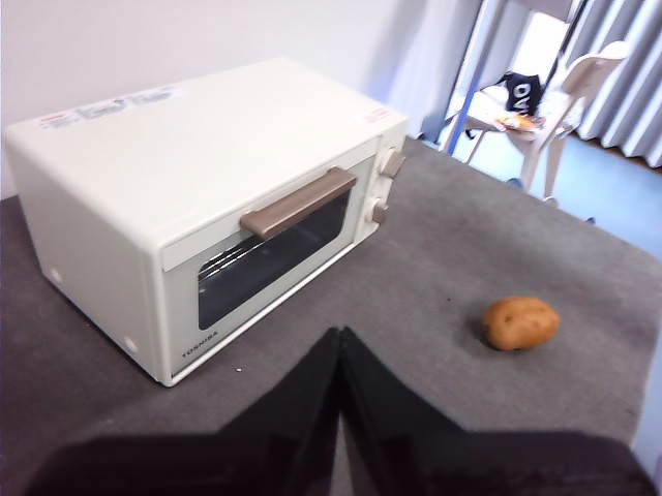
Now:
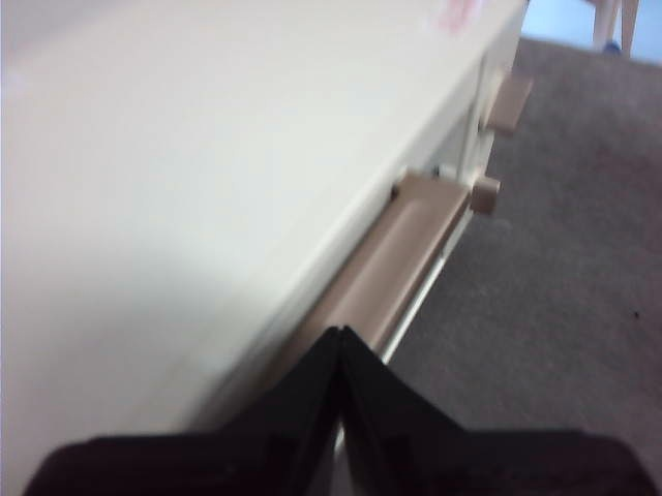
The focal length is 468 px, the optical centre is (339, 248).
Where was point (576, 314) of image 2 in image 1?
[417, 291]
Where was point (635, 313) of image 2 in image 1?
[448, 298]
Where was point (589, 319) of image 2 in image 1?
[423, 295]
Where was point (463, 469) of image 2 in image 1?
on the gripper
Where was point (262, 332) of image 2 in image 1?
[274, 187]
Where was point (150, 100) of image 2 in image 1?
[238, 114]
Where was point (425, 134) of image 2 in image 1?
[346, 154]
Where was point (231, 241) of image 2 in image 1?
[267, 163]
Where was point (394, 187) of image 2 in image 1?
[329, 168]
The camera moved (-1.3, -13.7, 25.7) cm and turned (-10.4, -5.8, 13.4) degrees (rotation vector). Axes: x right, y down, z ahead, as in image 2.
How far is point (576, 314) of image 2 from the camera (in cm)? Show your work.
Same point in image 1: (417, 291)
Lens distortion: small
Corrected for the turn = (417, 291) rotated by (10.4, 5.8, -13.4) degrees = (465, 181)
Disparity in y = 181 − 314 = -133 px
Pixels from centre = 181 − 248 = -67 px
Depth = (focal length × move down − pixels from centre × move ahead) / disparity = (468 × (-13.7) − (-67) × 25.7) / (-133) = (-6411.6 − (-1721.9)) / (-133) = -4689.7 / (-133) = 35.3 cm
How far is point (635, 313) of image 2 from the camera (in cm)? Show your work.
Same point in image 1: (448, 298)
Lens distortion: small
Corrected for the turn = (448, 298) rotated by (10.4, 5.8, -13.4) degrees = (498, 181)
Disparity in x = 498 − 635 = -137 px
Pixels from centre = 498 − 339 = 159 px
Depth = (focal length × move right − pixels from centre × move ahead) / disparity = (468 × (-1.3) − 159 × 25.7) / (-137) = (-608.4 − 4086.3) / (-137) = -4694.7 / (-137) = 34.3 cm
